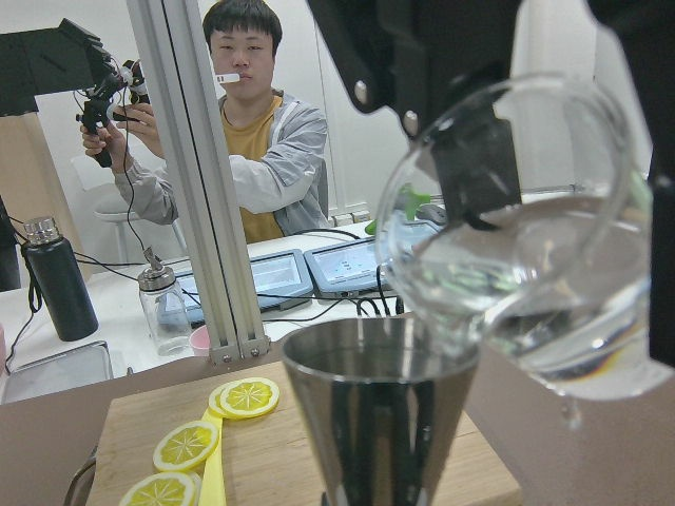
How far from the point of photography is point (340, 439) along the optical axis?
10.6 centimetres

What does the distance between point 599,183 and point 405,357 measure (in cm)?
6.7

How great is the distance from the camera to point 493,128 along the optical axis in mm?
114

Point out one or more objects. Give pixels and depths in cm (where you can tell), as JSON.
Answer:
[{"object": "steel jigger", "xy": [374, 412], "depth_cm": 10.1}, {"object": "clear glass cup", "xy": [527, 274]}, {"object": "operator", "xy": [254, 138], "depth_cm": 135.0}]

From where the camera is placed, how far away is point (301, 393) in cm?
11.2

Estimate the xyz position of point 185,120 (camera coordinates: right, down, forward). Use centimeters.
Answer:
(-14.9, -13.1, 47.7)

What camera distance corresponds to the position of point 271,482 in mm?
387

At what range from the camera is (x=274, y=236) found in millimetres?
1372

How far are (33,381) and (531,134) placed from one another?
81.4 cm

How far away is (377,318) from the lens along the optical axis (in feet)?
0.453

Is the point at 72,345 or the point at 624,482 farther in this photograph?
the point at 72,345

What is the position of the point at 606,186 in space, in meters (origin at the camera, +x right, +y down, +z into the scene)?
(0.054, -0.014, 0.098)

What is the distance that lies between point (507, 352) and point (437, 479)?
3.6 cm

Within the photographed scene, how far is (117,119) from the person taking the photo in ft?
3.480

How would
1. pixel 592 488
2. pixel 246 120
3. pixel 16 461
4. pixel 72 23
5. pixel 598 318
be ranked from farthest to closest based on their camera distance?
pixel 246 120 > pixel 72 23 > pixel 16 461 > pixel 592 488 > pixel 598 318

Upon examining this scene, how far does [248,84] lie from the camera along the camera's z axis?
4.137 feet

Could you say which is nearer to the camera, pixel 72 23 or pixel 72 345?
pixel 72 345

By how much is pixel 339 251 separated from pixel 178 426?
0.653 meters
